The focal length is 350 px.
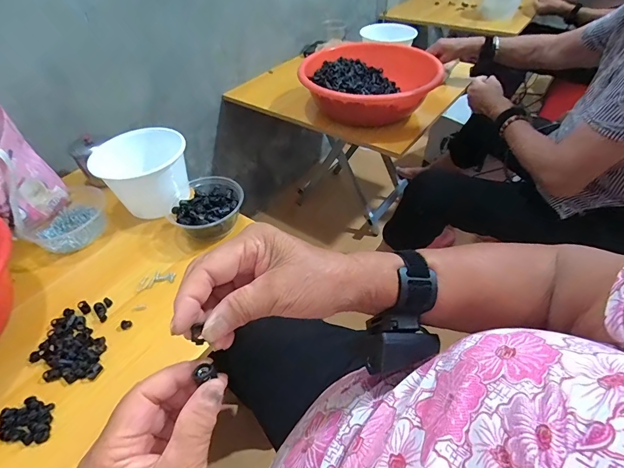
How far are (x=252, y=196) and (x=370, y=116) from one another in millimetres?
609

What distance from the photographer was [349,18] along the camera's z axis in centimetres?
139.9

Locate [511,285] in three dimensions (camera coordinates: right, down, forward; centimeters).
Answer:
(17.1, 4.4, 29.8)

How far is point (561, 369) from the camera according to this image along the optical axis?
196 mm

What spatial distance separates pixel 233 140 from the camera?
115.3 centimetres

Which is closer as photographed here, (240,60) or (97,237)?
(97,237)

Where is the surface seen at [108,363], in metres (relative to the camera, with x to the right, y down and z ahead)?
(-0.275, 0.176, 0.473)

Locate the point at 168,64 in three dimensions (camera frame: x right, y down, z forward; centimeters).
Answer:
(-36.7, -43.5, 89.6)

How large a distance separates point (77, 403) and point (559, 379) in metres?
0.517

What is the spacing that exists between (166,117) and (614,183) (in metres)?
1.027

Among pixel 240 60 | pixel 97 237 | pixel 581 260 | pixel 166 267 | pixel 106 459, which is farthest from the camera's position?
pixel 240 60

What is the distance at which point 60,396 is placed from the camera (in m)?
0.442

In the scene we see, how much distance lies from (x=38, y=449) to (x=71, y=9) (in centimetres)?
75.9

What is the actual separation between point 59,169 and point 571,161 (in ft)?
3.501

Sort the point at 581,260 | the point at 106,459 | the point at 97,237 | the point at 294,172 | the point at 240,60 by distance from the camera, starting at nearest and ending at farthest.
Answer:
the point at 106,459 < the point at 581,260 < the point at 97,237 < the point at 240,60 < the point at 294,172

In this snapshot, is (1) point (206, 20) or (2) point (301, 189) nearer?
(1) point (206, 20)

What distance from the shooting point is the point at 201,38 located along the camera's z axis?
101.2cm

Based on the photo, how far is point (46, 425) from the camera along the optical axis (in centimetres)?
41.7

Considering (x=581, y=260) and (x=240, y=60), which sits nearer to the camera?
(x=581, y=260)

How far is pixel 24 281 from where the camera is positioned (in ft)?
1.885

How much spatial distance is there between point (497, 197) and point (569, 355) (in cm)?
64.0

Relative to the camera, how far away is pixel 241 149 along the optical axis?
1188 millimetres

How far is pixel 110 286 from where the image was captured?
558mm
